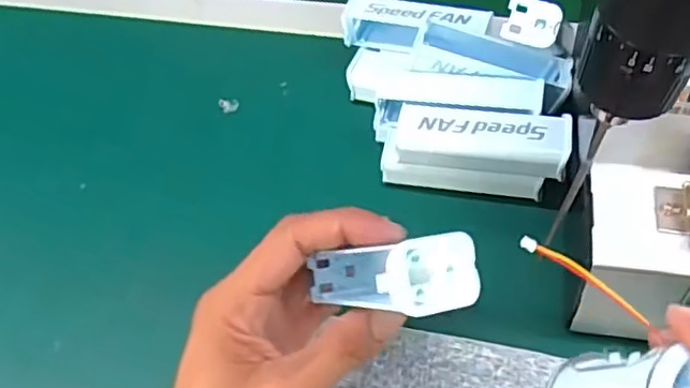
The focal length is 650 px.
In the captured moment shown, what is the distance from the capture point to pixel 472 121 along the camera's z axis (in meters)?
0.375

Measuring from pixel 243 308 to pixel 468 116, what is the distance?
0.577ft

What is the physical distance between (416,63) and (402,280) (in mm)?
207

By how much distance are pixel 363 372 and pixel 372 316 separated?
68mm

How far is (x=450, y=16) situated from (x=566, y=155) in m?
0.136

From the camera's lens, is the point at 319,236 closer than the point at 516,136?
Yes

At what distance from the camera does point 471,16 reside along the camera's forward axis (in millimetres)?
431

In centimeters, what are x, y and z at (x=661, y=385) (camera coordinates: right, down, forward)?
(10.2, 6.2, 20.3)

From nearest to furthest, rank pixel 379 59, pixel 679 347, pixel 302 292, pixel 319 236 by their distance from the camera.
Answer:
pixel 679 347, pixel 319 236, pixel 302 292, pixel 379 59

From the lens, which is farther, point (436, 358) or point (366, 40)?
point (366, 40)

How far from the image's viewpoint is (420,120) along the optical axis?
0.382 metres

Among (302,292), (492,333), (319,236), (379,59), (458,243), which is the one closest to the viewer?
(458,243)

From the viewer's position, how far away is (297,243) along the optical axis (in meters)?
0.286

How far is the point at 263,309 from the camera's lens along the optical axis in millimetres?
288

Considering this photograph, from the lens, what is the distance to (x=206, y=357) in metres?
0.277

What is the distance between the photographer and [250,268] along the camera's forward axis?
0.942 feet

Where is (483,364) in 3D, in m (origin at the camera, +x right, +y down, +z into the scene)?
(0.073, 0.091, 0.341)

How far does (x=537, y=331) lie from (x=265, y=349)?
0.543ft

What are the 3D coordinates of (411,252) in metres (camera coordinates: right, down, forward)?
(0.025, 0.022, 0.244)

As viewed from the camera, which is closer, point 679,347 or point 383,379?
point 679,347

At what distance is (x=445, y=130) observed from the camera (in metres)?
0.377

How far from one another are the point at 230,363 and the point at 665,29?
0.206 metres

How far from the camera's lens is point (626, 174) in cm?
30.5
